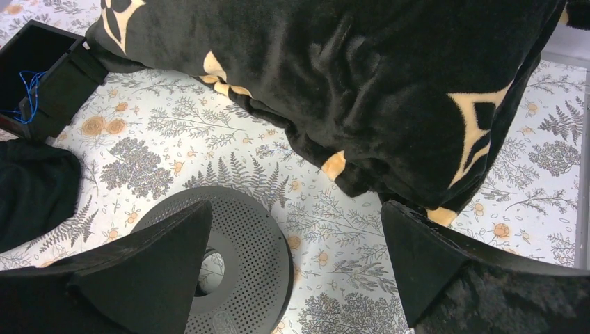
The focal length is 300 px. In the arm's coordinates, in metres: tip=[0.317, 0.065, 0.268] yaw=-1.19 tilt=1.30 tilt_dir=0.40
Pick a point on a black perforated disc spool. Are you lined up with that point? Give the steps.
Black perforated disc spool: at (242, 309)
Where the gripper would land if it went straight down: (314, 267)
Gap right in the image ≈ -0.074 m
Gap up in the image ≈ -0.048 m
Image right, in the arm's axes = (cos(yaw), sin(yaw)) = (cos(-1.19), sin(-1.19)) = (0.372, -0.928)
Image up, in the arm's axes = (-sin(yaw), cos(yaw)) = (0.928, 0.372)
Move = gap right × image right + gap up × image up = -0.074 × (0.372, -0.928) + (-0.048) × (0.928, 0.372) = (-0.072, 0.051) m
Target = tip + move = (0.317, 0.065) + (-0.072, 0.051) = (0.245, 0.116) m
Length of the move = √((-0.072)² + 0.051²) = 0.088 m
Lined up (within 0.02 m)? 0.088 ≥ 0.02, so no
